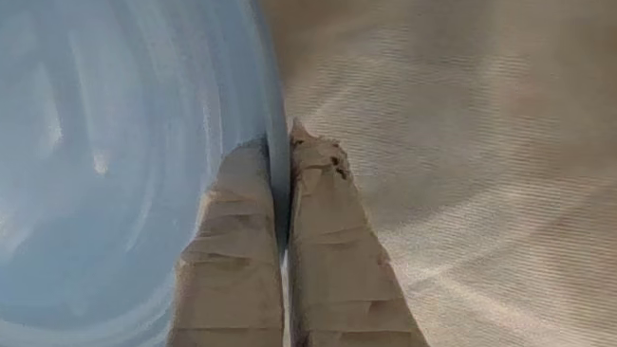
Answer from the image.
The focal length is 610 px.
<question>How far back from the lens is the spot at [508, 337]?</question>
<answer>14.9 centimetres</answer>
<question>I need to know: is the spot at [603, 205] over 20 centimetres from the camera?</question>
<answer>nope</answer>
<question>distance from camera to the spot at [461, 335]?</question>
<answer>15.6 centimetres</answer>
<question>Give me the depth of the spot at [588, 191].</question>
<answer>13.1 centimetres</answer>
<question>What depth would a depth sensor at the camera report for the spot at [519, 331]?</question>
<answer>14.7 centimetres</answer>
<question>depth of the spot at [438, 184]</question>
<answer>14.5 centimetres</answer>
